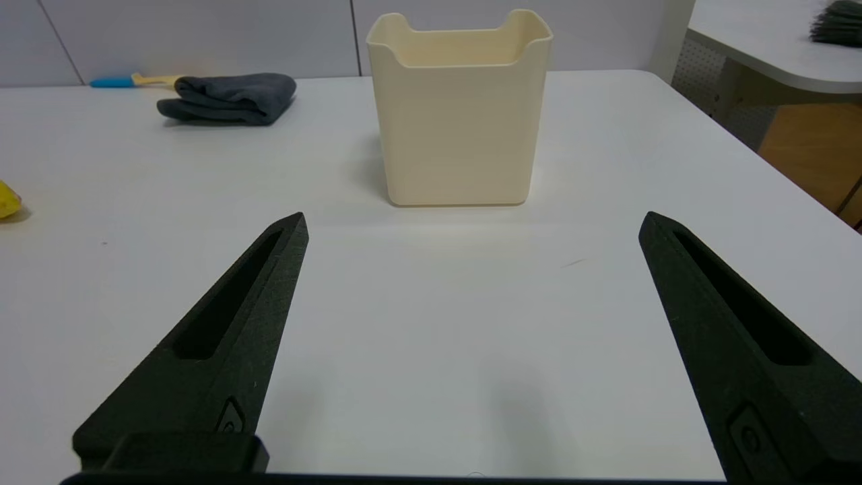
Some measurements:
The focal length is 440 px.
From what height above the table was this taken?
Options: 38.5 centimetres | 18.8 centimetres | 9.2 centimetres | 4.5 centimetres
18.8 centimetres
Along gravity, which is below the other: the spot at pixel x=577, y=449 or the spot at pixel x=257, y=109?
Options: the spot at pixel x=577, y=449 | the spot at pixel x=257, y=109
the spot at pixel x=577, y=449
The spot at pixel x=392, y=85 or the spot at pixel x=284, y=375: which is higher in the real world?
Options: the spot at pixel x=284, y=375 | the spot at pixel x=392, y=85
the spot at pixel x=392, y=85
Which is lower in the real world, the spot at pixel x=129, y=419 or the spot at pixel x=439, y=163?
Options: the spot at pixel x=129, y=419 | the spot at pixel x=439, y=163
the spot at pixel x=439, y=163
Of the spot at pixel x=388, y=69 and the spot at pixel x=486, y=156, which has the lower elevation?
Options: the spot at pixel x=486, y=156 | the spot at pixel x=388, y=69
the spot at pixel x=486, y=156
